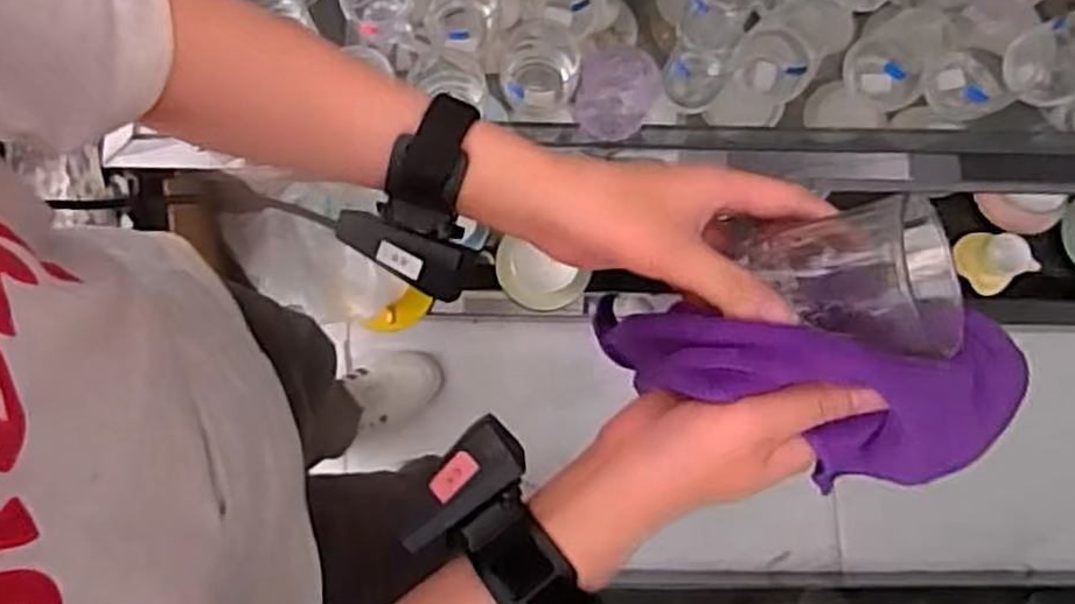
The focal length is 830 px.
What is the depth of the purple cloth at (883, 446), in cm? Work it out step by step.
Edge pixels: (606, 355), (1028, 362)
True size ≈ 18.8 cm
Apparent size = sqrt((1028 - 606)^2 + (362 - 355)^2) = 422 px
Depth = focal length * true size / apparent size = 830 * 18.8 / 422 = 37.0 cm
